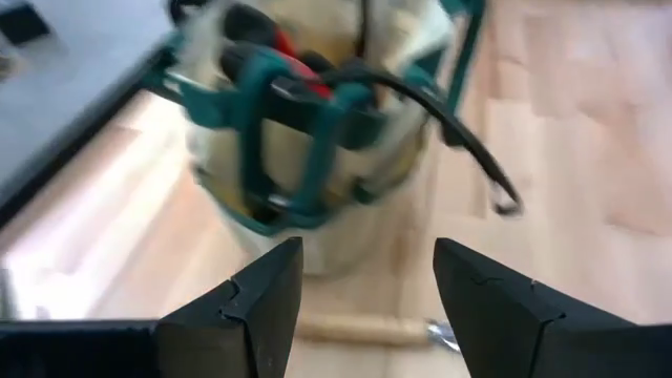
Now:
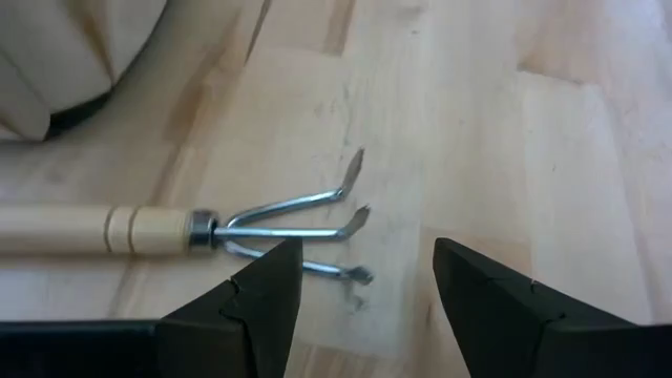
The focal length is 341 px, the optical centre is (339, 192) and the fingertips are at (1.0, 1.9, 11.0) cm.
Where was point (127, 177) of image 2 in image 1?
[375, 298]
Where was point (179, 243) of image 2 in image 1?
[415, 339]
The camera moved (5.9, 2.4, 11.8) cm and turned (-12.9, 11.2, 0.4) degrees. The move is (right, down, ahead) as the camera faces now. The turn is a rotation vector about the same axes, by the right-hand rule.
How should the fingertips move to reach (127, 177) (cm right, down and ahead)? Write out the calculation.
In image 1: (375, 298)
Lens distortion: small
Without the rotation = (375, 298) rotated by (12.9, -11.2, -0.4) degrees = (308, 218)
Shift in x = 308 − 127 = 181 px
Pixels from centre = 308 − 339 = -31 px
Depth = (focal length × move right − pixels from centre × move ahead) ÷ shift = (341 × 5.9 − (-31) × 11.8) ÷ 181 = (2011.9 − (-365.8)) ÷ 181 = 2377.7 ÷ 181 = 13.1 cm
Right of the camera = (x − centre x) × depth ÷ focal length = (127 − 339) × 13.1 ÷ 341 = -8.1 cm
Down from the camera = (y − centre y) × depth ÷ focal length = (177 − 192) × 13.1 ÷ 341 = -0.6 cm
From the fingertips = (right, down, depth) − fingertips = (-8.1, -0.6, 13.1) − (1.0, 1.9, 11.0) = (-9.1, -2.5, 2.1) cm
Is that point where the fingertips would close? no
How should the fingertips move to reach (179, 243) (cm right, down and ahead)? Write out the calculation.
In image 1: (415, 339)
Lens distortion: small
Without the rotation = (415, 339) rotated by (12.9, -11.2, -0.4) degrees = (345, 252)
Shift in x = 345 − 179 = 166 px
Pixels from centre = 345 − 339 = 6 px
Depth = (focal length × move right − pixels from centre × move ahead) ÷ shift = (341 × 5.9 − 6 × 11.8) ÷ 166 = (2011.9 − 70.8) ÷ 166 = 1941.1 ÷ 166 = 11.7 cm
Right of the camera = (x − centre x) × depth ÷ focal length = (179 − 339) × 11.7 ÷ 341 = -5.5 cm
Down from the camera = (y − centre y) × depth ÷ focal length = (243 − 192) × 11.7 ÷ 341 = 1.7 cm
From the fingertips = (right, down, depth) − fingertips = (-5.5, 1.7, 11.7) − (1.0, 1.9, 11.0) = (-6.5, -0.2, 0.7) cm
Is that point where the fingertips would close? no
